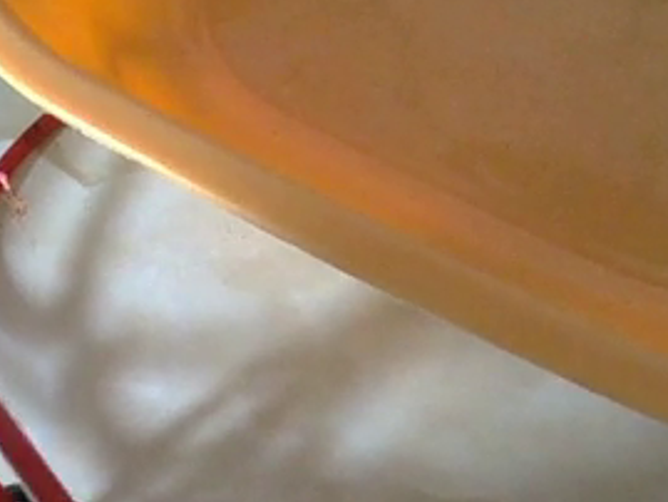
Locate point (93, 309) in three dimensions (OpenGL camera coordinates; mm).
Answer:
(-43, -10, -173)

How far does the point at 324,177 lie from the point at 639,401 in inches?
3.12

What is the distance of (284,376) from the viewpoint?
167 millimetres

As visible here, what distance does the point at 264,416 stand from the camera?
6.53 inches

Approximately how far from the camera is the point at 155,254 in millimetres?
173

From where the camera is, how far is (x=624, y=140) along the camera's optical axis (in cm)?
16.5

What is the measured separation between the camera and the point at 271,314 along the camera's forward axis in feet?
0.56

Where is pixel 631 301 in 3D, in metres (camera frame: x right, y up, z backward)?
(0.046, -0.008, -0.158)

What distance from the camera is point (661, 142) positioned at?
6.46 inches

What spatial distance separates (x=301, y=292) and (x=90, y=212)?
0.04 metres

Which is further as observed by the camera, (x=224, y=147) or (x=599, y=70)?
(x=599, y=70)

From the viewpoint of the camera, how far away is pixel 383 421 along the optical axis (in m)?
0.16

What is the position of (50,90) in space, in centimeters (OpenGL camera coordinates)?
(-3.2, 1.8, -11.0)

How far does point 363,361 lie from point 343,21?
0.06m

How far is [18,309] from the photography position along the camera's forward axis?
6.86 inches

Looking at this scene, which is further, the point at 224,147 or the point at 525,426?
the point at 525,426

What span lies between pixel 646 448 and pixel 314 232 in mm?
82

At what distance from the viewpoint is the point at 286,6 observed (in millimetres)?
176

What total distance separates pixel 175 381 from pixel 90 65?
66 millimetres

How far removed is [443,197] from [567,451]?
1.80 inches

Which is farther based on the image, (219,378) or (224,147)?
(219,378)
